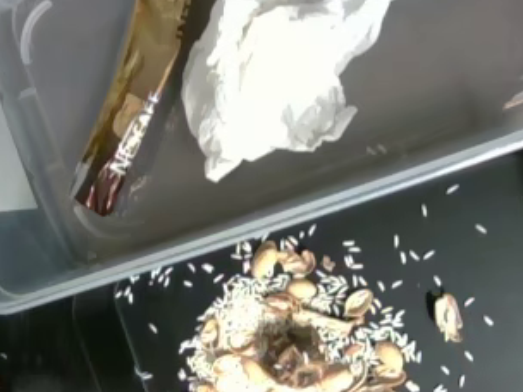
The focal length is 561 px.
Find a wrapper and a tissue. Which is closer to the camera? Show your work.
Wrapper: pixel (139, 90), depth ≈ 30.2 cm
Tissue: pixel (278, 66), depth ≈ 24.8 cm
Depths: 24.8 < 30.2
Closer to the camera: tissue
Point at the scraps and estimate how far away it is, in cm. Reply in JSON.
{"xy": [312, 375], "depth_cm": 32.5}
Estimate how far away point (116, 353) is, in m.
0.35
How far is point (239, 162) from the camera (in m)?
0.29
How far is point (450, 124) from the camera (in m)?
0.29
